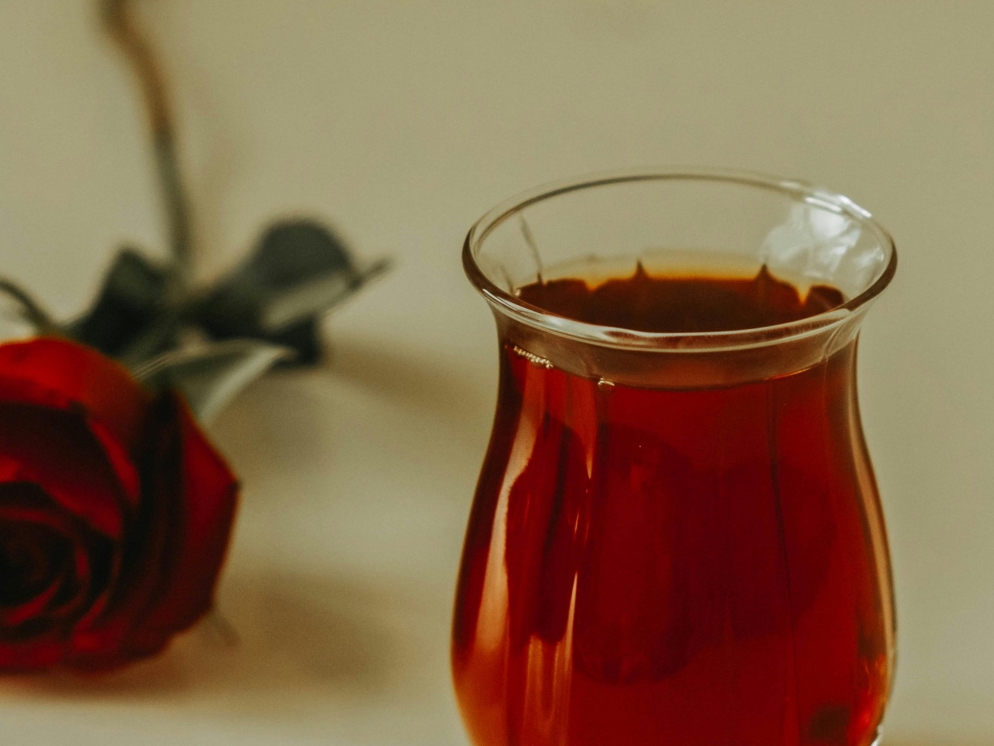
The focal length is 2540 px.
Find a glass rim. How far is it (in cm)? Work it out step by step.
Location: (674, 337)
Endpoints: (464, 263), (895, 263)
Size in pixels = 895 − 464 = 431 px
Real size ≈ 5.4 cm
Distance from the camera = focal length × real size / size in pixels = 2540 × 5.4 / 431 = 31.8 cm
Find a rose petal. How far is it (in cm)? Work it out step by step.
Location: (166, 543)
Endpoints: (121, 661), (199, 430)
Size in pixels = √((199 − 121)² + (661 − 430)²) = 244 px
Real size ≈ 3.7 cm
Distance from the camera = focal length × real size / size in pixels = 2540 × 3.7 / 244 = 38.5 cm
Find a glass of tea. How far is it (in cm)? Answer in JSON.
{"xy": [676, 515], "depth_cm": 32.1}
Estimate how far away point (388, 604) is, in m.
0.42
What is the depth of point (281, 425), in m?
0.48
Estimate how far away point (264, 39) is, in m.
0.54
